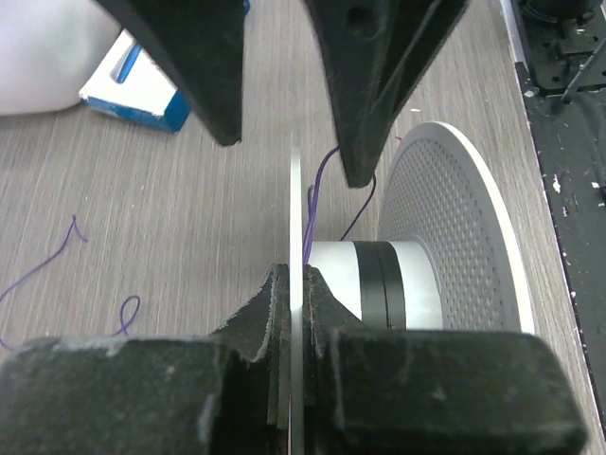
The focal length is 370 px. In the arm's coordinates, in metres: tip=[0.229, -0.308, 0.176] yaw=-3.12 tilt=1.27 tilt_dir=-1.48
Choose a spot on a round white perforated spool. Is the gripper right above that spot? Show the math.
Round white perforated spool: at (442, 203)
Going straight down, the gripper lands at: (338, 328)
Error right in the image ~ 0.061 m
Error up in the image ~ 0.028 m
Image right, in the arm's axes = (cos(yaw), sin(yaw)) = (cos(-3.12), sin(-3.12)) = (-1.000, -0.022)
Image up, in the arm's axes = (-sin(yaw), cos(yaw)) = (0.022, -1.000)
Move = error right * image right + error up * image up = 0.061 * (-1.000, -0.022) + 0.028 * (0.022, -1.000) = (-0.060, -0.029) m
New position = tip + move = (0.229, -0.308) + (-0.060, -0.029) = (0.169, -0.337) m
Distance to move = sqrt((-0.060)**2 + (-0.029)**2) = 0.067 m
Lined up (within 0.02 m)? 0.067 >= 0.02, so no
